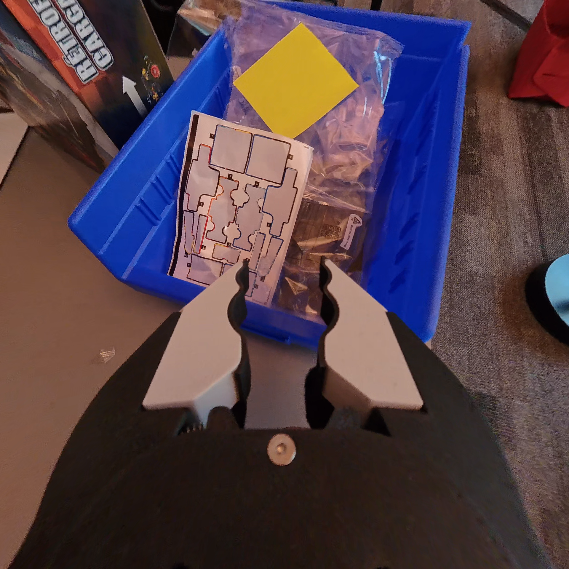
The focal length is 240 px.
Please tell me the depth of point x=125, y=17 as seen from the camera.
That's 14.6 cm.
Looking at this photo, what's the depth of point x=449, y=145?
15.7 cm or so.
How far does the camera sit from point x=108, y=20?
14.1 cm.
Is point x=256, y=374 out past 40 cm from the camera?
No
